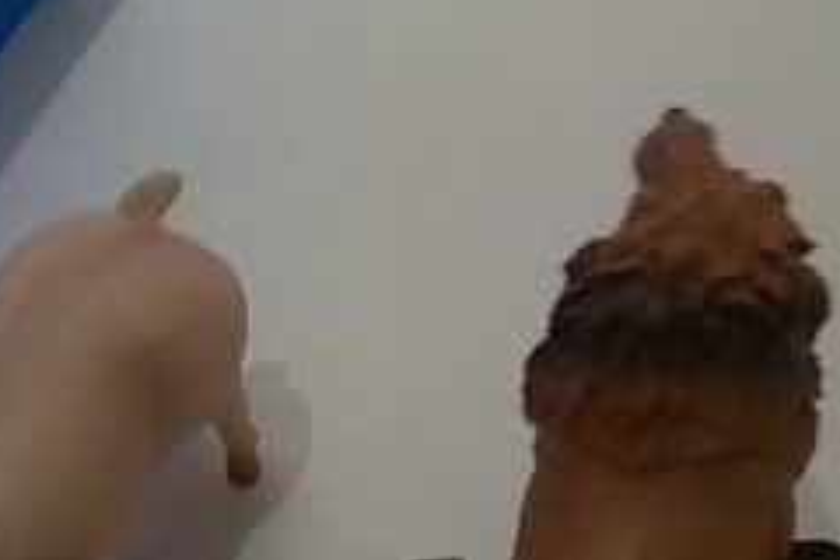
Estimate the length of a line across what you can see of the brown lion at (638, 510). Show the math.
Real span ≈ 3.0 cm
Edge pixels: (527, 493), (793, 535)
Span in pixels = √((793 - 527)² + (535 - 493)²) = 269 px
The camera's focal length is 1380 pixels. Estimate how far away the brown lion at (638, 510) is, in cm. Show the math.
Distance from the camera = focal length · real span / span in pixels = 1380 · 3.0 / 269 = 15.4 cm
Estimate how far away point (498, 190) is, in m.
0.234
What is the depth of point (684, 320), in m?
0.154
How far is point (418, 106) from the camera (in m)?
0.246
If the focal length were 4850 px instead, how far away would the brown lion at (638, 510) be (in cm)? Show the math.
Distance from the camera = focal length · real span / span in pixels = 4850 · 3.0 / 269 = 54.1 cm
